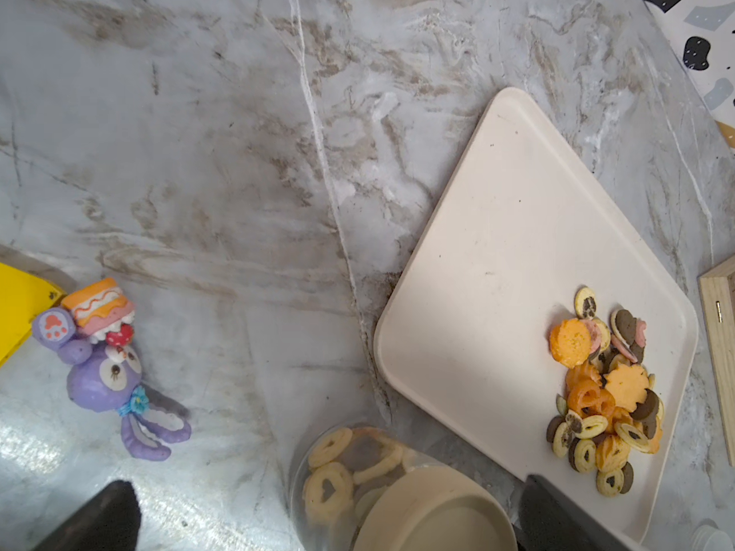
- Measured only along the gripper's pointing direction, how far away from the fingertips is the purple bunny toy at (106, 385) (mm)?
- The purple bunny toy at (106, 385): 78mm.
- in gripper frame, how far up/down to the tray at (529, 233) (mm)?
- You'd move 32mm down.
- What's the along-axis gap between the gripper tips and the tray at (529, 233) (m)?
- 0.260m or so.
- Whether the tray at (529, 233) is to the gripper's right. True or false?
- True
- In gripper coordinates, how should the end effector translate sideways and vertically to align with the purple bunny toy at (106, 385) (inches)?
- It's 4.1in to the left and 1.4in down.
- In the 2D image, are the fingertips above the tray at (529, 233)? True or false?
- False.
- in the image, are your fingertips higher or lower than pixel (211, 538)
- The fingertips are higher in the image.
